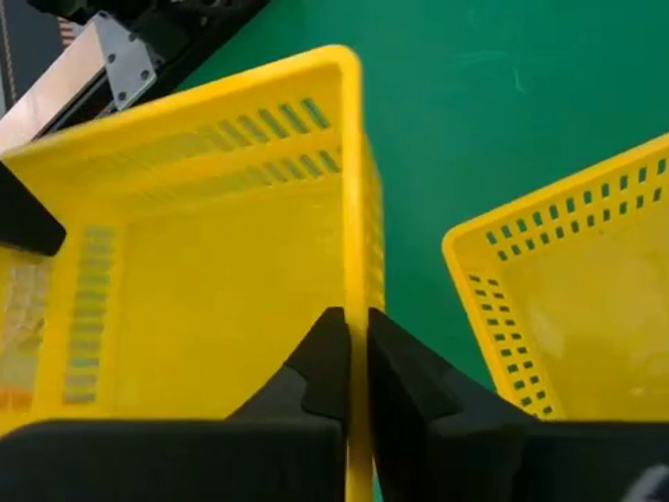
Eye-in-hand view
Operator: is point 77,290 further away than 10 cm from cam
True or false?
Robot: true
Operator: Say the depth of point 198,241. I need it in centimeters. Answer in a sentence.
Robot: The distance from the camera to point 198,241 is 18.5 cm.
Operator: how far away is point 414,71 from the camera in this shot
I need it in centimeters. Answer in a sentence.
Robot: From the lens, point 414,71 is about 28.6 cm away.
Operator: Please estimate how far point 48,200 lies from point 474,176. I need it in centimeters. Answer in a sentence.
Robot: The vector from point 48,200 to point 474,176 has a length of 20.9 cm.
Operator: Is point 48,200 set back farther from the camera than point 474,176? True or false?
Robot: false
